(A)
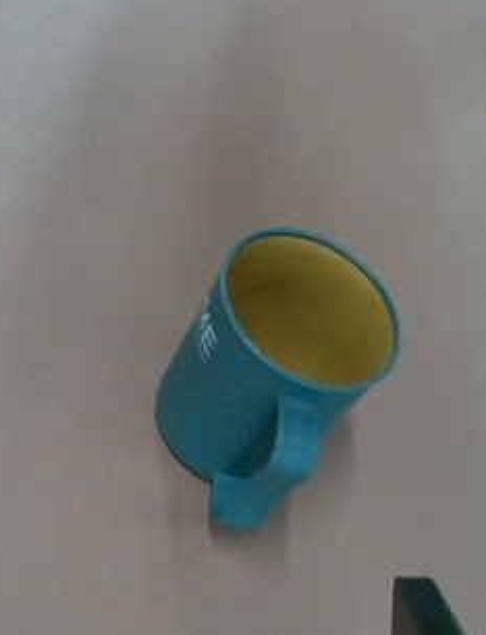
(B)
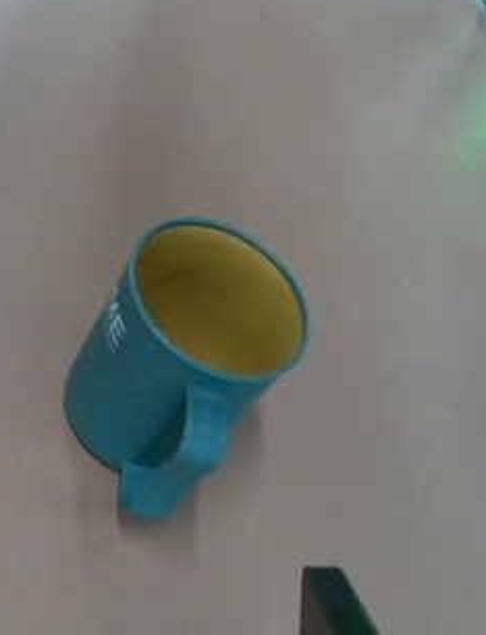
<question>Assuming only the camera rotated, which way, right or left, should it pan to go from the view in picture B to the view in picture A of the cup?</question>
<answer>left</answer>
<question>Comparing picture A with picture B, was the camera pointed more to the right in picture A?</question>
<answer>no</answer>
